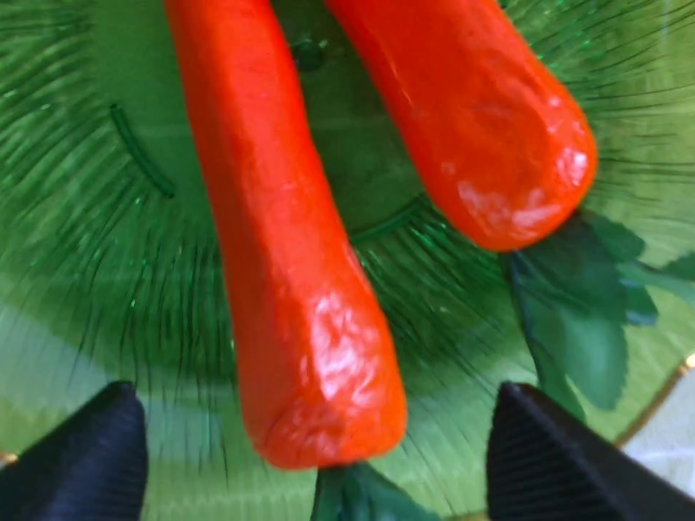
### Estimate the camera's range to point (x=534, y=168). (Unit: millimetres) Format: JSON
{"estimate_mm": 144}

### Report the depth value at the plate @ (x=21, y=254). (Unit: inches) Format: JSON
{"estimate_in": 7}

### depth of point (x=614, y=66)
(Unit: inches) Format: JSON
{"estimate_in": 7}

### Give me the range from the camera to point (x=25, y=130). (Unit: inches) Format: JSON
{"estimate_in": 6}

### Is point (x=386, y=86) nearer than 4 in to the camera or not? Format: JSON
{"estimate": false}

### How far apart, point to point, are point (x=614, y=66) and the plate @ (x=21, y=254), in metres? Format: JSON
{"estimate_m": 0.16}

